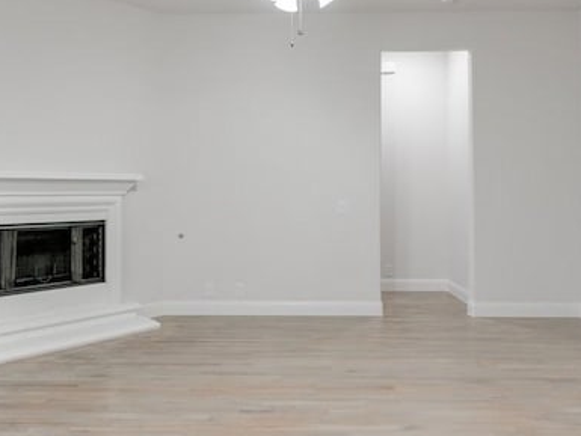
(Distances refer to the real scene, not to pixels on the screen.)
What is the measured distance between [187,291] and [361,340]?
1.88 meters

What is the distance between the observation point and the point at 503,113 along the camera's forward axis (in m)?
5.60

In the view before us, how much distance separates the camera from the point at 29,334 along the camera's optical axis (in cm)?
436

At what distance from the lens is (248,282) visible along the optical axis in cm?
567

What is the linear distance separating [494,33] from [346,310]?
3059mm

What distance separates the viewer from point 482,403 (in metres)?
3.25

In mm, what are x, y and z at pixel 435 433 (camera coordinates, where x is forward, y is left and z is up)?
(2831, -715, -1065)

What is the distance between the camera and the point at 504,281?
5.60 metres

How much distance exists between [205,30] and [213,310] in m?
2.76

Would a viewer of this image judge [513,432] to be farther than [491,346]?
No

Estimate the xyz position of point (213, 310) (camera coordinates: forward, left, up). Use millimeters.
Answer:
(5638, 759, -909)

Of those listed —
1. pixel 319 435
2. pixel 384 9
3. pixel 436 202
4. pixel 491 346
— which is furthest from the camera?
pixel 436 202

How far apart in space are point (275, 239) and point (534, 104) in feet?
9.33

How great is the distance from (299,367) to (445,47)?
11.6 feet

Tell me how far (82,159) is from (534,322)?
4364mm

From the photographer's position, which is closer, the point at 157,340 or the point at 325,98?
the point at 157,340

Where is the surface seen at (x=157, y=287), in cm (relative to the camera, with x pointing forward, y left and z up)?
(558, 130, -68)

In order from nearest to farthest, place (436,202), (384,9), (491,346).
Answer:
(491,346), (384,9), (436,202)

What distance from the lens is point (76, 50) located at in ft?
16.2

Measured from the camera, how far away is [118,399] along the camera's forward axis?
3.30m

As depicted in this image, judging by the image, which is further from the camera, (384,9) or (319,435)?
(384,9)

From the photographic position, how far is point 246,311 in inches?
222

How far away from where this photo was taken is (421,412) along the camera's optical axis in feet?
10.2
